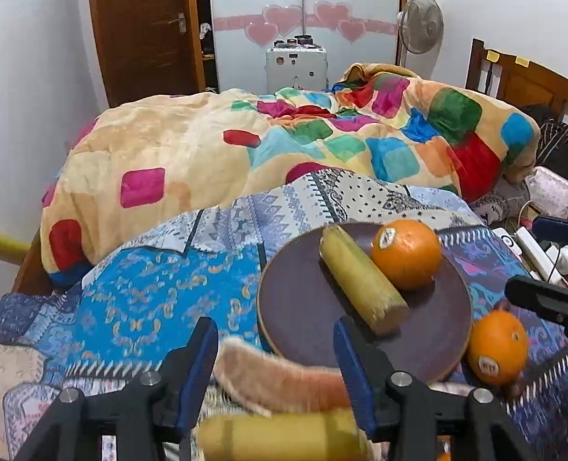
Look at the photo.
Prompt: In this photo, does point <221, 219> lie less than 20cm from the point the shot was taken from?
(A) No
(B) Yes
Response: (A)

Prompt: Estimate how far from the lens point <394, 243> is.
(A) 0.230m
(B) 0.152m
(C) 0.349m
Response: (A)

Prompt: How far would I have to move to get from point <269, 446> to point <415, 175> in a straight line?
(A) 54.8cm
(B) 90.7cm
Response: (A)

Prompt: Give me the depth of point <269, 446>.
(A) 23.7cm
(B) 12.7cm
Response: (B)

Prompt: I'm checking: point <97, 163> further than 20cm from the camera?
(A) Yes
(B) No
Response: (A)

